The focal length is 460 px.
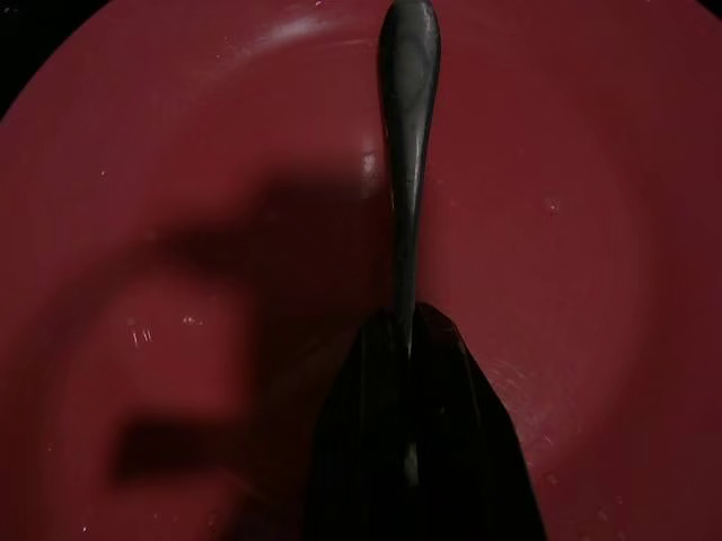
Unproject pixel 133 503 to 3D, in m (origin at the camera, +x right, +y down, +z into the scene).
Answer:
(-0.054, 0.056, 0.107)

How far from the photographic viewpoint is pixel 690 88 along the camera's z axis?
0.118 metres

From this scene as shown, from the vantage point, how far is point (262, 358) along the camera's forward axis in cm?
12.2

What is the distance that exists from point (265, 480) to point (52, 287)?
0.072 m

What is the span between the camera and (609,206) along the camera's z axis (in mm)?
128

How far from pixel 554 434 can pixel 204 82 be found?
5.34 inches

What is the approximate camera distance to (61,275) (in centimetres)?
11.6

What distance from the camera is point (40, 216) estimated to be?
0.115 m

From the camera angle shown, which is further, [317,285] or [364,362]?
[317,285]

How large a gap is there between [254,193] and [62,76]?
0.055 m

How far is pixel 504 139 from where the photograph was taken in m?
0.130

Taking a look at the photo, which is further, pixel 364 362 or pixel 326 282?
pixel 326 282

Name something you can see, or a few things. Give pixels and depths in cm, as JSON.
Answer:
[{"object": "spoon", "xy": [406, 148], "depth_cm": 9.8}]

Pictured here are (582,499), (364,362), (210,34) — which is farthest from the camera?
(210,34)

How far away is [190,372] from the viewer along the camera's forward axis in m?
0.120

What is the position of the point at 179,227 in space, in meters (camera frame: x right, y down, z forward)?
(-0.052, -0.011, 0.130)

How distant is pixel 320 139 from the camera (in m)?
0.136

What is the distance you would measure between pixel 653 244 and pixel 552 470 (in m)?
0.065
